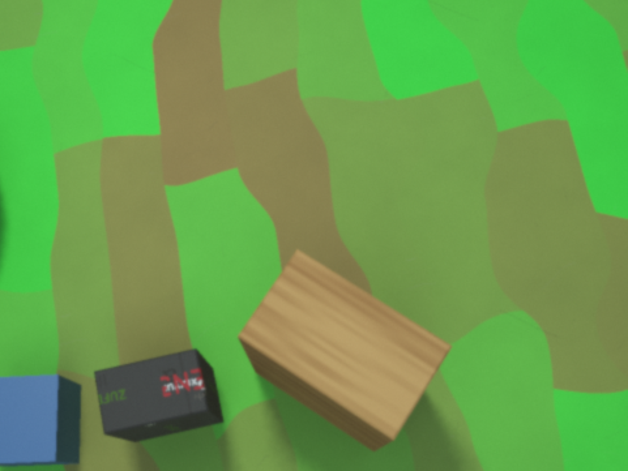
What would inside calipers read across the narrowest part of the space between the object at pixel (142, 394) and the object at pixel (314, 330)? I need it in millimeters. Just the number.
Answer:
20
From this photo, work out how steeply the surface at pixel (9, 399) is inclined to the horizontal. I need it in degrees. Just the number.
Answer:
0
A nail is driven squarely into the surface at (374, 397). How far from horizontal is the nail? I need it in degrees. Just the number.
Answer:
90
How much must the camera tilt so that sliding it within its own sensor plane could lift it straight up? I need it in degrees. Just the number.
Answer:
73
